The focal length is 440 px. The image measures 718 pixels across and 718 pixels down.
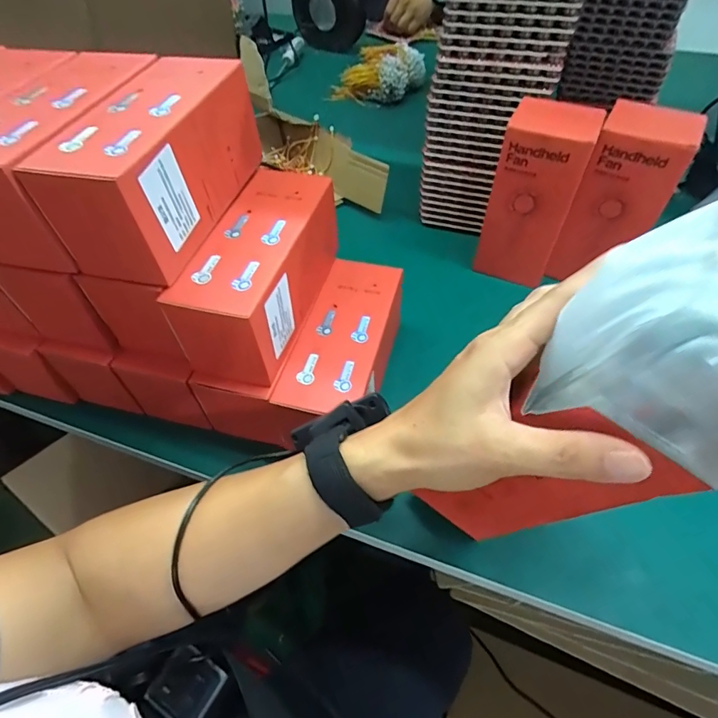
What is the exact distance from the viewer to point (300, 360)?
1.261ft

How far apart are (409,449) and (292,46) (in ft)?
3.651

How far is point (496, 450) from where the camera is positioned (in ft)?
0.650

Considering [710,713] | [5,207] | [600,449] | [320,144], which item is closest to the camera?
[600,449]

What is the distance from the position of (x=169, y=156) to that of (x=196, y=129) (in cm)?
4.0

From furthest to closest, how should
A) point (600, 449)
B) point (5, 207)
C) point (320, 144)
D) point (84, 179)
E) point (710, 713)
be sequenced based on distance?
point (320, 144) → point (710, 713) → point (5, 207) → point (84, 179) → point (600, 449)

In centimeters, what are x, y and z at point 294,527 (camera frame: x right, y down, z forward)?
(-3.7, 9.7, 25.5)

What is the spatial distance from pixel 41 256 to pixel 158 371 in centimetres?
12.1

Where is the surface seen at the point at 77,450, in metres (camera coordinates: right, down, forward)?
(-0.527, 0.171, 0.829)

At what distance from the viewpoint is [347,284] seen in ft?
1.455

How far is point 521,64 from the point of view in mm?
466

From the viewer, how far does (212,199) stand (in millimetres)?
359

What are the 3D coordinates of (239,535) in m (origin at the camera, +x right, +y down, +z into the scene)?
(-0.070, 0.103, 0.258)

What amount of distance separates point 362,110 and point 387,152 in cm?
11.1

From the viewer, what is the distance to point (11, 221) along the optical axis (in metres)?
0.306

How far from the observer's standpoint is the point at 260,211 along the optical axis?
38.6 centimetres

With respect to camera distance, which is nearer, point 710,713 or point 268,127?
point 710,713

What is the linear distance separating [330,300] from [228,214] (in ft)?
0.391

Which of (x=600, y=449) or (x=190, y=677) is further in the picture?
(x=190, y=677)

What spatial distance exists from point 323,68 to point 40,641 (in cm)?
108.2

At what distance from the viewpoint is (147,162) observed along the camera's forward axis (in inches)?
11.00

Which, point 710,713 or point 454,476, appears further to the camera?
point 710,713

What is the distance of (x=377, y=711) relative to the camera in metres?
0.458
